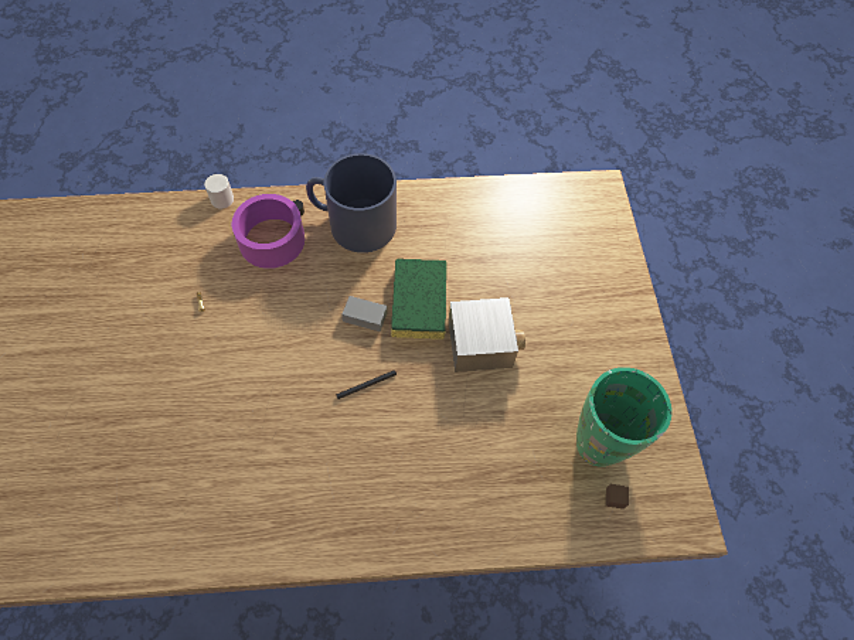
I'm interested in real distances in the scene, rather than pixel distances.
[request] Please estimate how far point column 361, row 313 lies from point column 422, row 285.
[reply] 9.0 cm
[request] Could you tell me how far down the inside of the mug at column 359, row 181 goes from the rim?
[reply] 9.6 cm
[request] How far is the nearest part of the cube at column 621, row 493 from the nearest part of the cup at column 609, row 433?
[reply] 2.1 cm
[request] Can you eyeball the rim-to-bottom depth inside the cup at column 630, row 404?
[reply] 13.4 cm
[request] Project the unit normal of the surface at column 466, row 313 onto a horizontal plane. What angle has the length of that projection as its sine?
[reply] 0 degrees
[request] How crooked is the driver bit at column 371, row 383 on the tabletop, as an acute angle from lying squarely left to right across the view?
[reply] 25 degrees
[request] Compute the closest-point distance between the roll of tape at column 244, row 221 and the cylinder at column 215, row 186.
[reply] 4.5 cm
